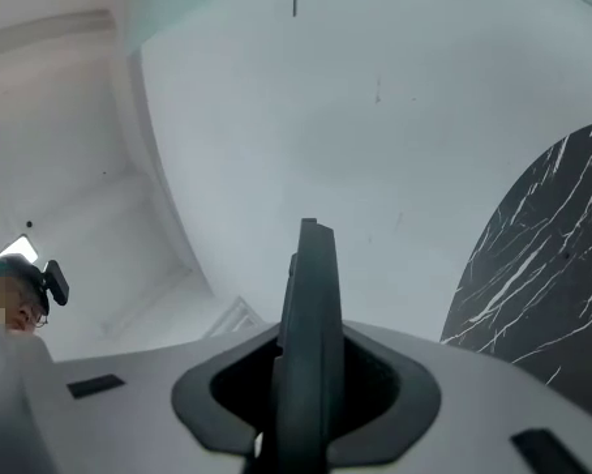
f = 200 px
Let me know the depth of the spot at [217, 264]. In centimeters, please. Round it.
168 cm.

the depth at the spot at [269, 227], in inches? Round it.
40 in.

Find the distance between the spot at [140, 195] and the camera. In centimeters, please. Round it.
186 cm.

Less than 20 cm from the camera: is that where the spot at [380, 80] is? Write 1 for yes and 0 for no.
0

